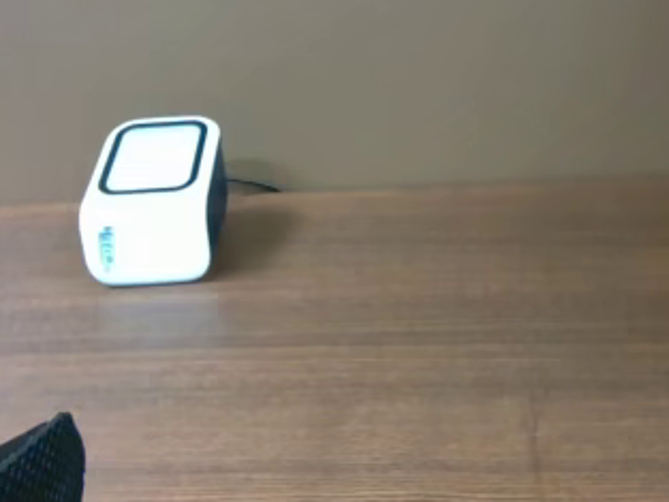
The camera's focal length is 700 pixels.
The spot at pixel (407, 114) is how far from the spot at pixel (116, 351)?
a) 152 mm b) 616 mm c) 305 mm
c
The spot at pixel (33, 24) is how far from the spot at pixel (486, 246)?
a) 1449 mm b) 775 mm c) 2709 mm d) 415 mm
d
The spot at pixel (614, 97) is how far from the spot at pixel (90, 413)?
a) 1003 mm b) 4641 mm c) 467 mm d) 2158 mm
c
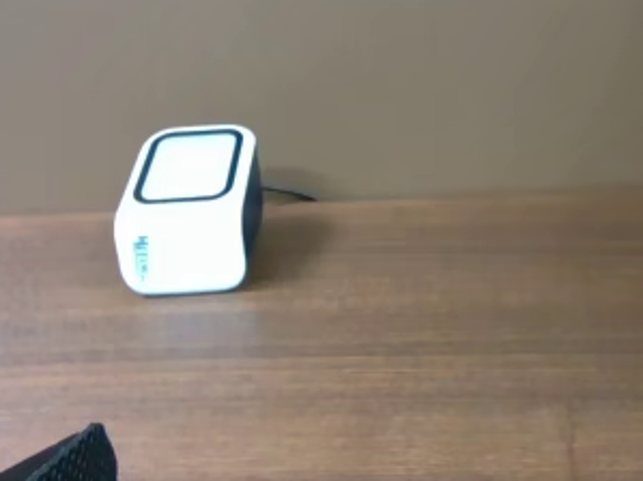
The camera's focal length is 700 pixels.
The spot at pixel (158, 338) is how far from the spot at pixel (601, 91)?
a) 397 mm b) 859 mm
a
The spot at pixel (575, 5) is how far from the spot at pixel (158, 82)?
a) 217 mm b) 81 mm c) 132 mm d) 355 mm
d
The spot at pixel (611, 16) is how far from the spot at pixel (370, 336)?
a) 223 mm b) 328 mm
b
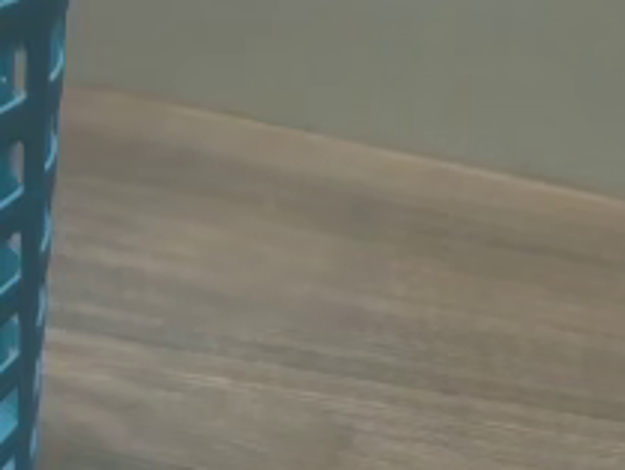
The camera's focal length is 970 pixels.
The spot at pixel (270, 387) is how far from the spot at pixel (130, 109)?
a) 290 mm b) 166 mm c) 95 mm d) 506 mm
a
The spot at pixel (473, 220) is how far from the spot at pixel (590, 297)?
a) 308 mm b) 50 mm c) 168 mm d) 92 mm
d
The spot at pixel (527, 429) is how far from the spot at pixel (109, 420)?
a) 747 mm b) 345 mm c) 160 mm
c
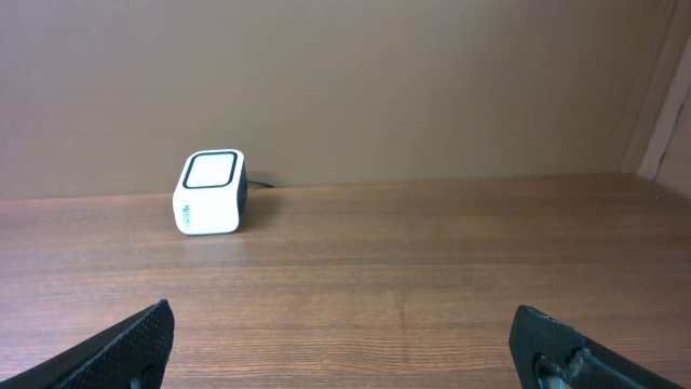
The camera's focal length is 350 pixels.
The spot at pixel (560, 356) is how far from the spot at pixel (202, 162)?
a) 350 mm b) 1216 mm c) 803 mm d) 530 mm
d
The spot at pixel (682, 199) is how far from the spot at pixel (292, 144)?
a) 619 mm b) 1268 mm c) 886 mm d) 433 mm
a
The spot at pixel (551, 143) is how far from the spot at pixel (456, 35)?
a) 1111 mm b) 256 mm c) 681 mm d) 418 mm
b
